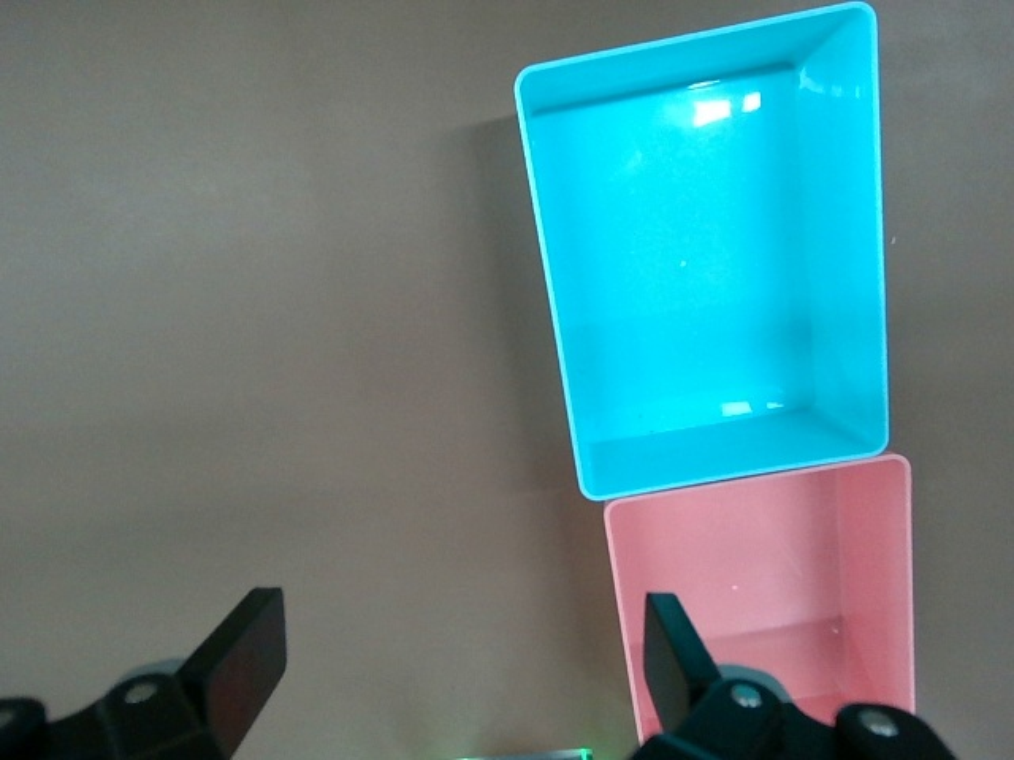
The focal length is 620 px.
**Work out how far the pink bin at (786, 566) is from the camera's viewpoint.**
It's 600 mm away.

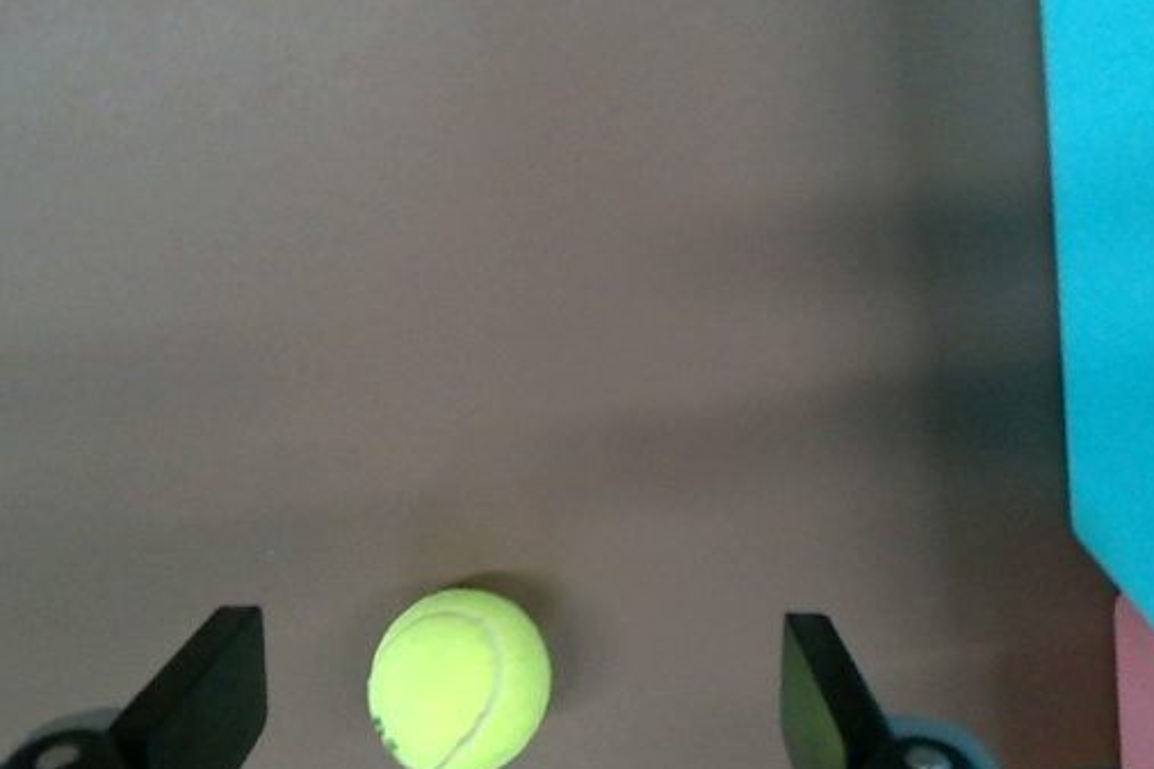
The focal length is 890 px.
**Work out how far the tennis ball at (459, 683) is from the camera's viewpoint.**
It's 296 mm away.

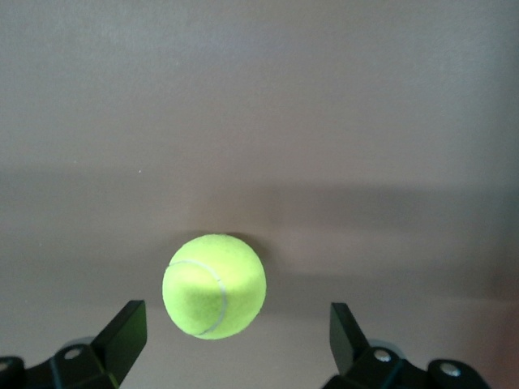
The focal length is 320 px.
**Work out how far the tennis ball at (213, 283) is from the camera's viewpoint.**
It's 173 mm away.

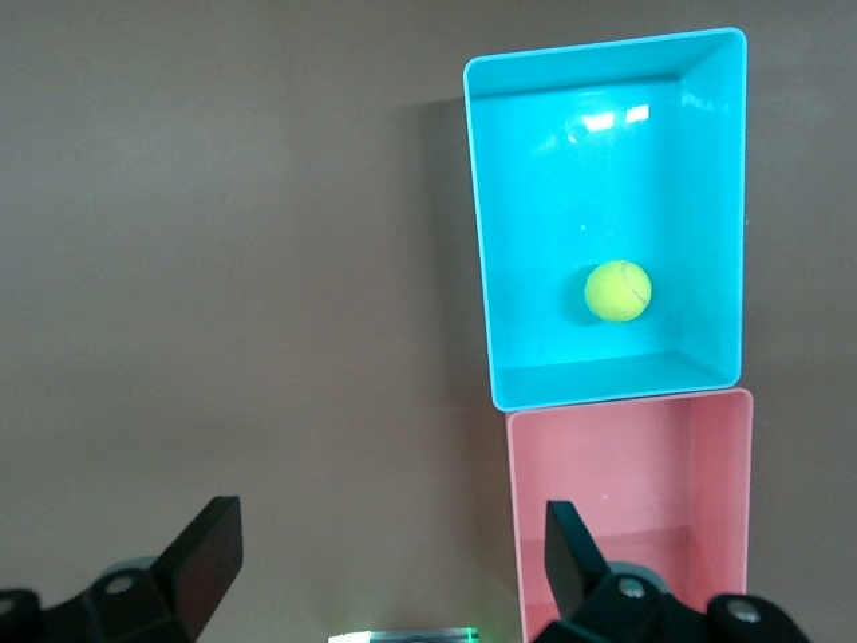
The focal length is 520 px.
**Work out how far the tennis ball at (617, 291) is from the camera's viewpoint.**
It's 518 mm away.

